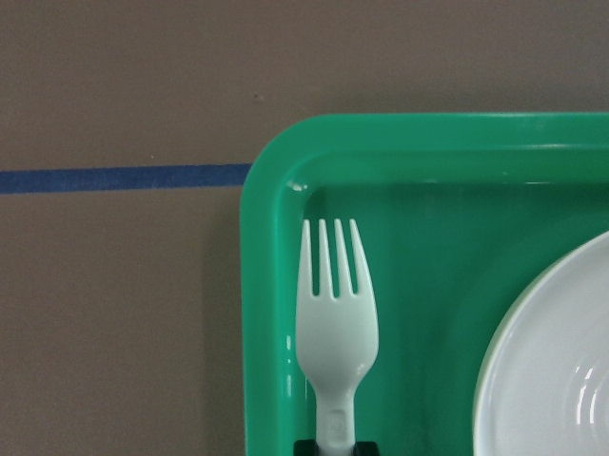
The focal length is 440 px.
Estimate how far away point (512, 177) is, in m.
0.195
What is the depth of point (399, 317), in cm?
19.9
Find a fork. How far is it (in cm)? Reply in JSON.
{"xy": [335, 328], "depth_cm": 14.0}
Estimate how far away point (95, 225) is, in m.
0.198
